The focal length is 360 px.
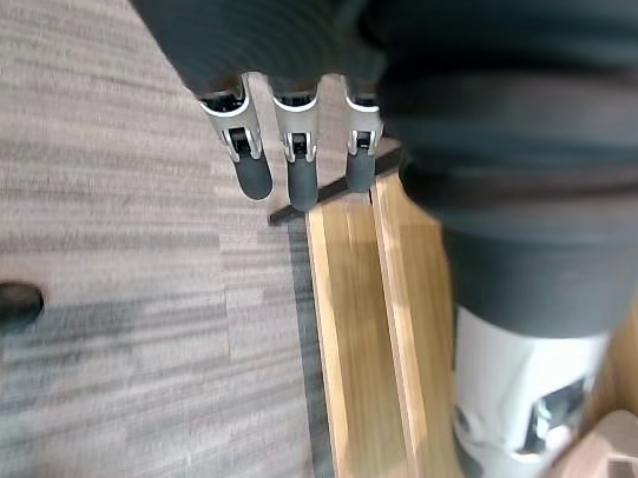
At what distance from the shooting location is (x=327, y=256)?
54.7cm

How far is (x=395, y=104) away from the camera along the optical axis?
6.5cm

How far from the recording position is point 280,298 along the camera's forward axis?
0.59 meters

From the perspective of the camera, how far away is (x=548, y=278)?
2.81 inches

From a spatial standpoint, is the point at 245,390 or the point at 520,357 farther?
the point at 245,390

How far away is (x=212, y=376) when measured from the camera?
1.682 feet

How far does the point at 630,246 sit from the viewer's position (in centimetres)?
6.7

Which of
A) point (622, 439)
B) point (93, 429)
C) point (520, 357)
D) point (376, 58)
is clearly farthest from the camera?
point (93, 429)

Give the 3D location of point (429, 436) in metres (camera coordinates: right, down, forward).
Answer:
(0.121, 0.216, 0.374)

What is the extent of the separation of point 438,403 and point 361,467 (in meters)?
0.22

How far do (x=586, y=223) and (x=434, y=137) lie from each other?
0.104 ft

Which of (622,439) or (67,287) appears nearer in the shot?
(622,439)

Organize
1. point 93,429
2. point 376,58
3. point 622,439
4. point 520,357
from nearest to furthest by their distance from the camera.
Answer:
1. point 376,58
2. point 520,357
3. point 622,439
4. point 93,429

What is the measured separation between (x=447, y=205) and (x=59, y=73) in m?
0.58

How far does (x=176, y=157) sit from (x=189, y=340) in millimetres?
272

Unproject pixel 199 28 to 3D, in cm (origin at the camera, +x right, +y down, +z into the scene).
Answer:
(-2.0, -3.5, 6.1)

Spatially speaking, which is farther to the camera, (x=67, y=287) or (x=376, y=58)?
(x=67, y=287)

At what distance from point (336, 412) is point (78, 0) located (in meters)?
0.69

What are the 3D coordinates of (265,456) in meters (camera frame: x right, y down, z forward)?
(-0.082, 0.336, 0.532)

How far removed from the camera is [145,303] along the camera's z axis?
0.48 m

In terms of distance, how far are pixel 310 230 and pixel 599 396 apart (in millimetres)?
391

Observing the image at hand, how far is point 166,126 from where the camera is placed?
0.54m

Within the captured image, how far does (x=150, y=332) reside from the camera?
48.1cm
